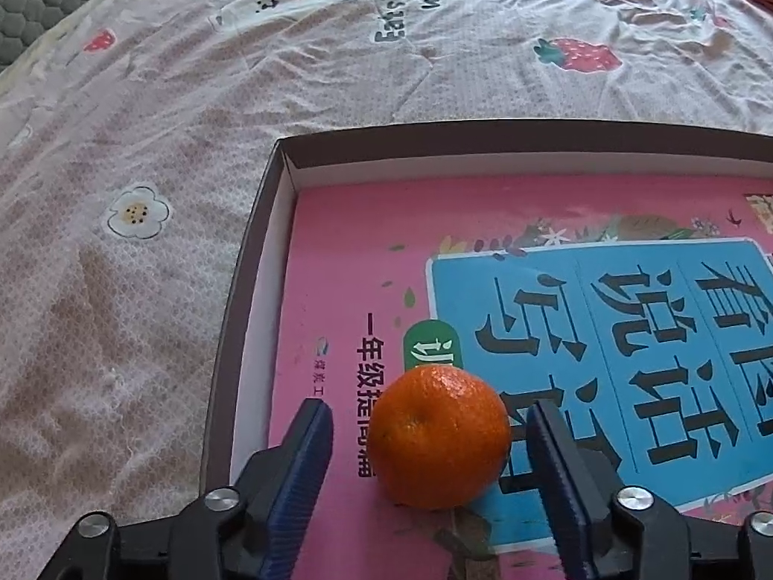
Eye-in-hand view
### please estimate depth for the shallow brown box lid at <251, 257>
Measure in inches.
Somewhere near 6.1 inches.

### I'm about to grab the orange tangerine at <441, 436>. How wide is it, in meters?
Maybe 0.038 meters.

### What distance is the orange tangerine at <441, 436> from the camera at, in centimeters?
Somewhere near 11.1 centimeters.

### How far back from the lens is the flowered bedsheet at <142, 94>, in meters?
It's roughly 0.260 meters from the lens.

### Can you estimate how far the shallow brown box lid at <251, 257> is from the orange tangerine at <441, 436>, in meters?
~0.094 meters

